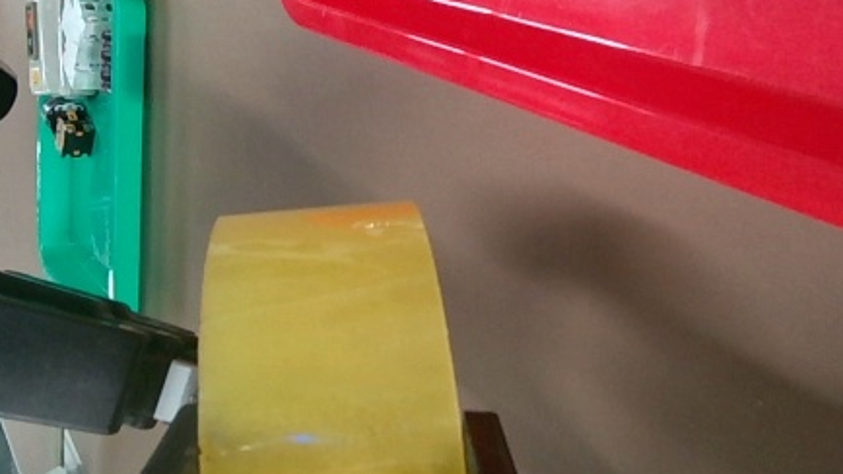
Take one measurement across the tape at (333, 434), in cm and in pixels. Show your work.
Real size ≈ 4.7 cm
Edges: (200, 433), (458, 417)
Size in the image = √((458 - 200)² + (433 - 417)²) = 258 px
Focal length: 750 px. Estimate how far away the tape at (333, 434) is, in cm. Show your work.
Depth = focal length × real size / size in the image = 750 × 4.7 / 258 = 13.7 cm
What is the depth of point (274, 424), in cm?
13.6
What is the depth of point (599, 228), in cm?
26.4
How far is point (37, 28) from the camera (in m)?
0.670
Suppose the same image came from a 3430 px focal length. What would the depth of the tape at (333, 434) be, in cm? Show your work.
Depth = focal length × real size / size in the image = 3430 × 4.7 / 258 = 62.5 cm
